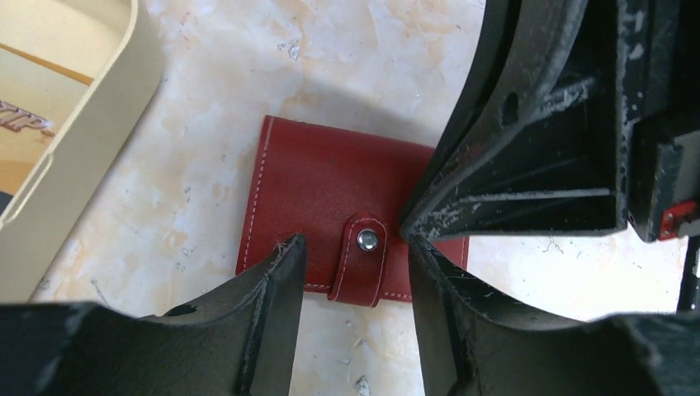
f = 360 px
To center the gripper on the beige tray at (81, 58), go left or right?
The answer is left.
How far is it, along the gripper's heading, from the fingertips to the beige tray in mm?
The beige tray is 70 mm ahead.
